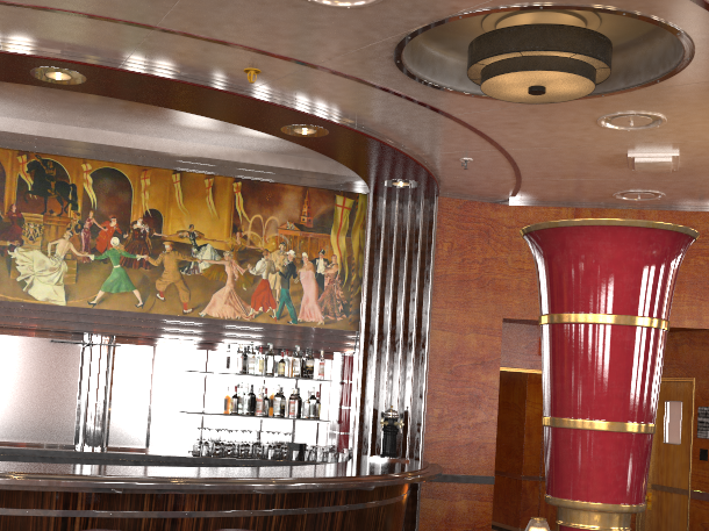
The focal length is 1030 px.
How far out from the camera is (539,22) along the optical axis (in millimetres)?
6018

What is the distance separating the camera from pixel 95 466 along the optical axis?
6.46m

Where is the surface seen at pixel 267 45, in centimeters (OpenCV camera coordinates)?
(-51, -127, 606)

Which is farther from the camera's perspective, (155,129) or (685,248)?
(155,129)

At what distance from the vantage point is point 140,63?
6.49m

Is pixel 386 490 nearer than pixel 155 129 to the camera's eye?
Yes

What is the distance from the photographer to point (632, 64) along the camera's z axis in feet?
21.3

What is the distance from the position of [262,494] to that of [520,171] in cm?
380

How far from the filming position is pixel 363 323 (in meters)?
9.77

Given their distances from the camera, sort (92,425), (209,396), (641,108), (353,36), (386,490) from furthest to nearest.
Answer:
(209,396), (92,425), (386,490), (641,108), (353,36)

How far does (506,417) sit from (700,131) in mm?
6581

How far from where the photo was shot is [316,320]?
383 inches

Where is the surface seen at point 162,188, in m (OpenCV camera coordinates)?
(-1.75, -0.70, 9.31)

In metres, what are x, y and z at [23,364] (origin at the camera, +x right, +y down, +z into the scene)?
(-2.93, 0.87, 8.91)

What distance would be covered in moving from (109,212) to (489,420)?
13.4 feet

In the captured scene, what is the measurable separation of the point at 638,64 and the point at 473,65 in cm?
114

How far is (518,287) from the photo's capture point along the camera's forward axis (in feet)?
33.2

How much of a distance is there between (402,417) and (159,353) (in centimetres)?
230

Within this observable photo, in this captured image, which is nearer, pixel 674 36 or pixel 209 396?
pixel 674 36

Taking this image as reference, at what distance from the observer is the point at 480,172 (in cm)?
909

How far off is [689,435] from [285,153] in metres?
4.77

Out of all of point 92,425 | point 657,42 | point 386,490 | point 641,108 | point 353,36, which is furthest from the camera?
point 92,425

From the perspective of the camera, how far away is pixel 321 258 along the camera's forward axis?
32.2 feet
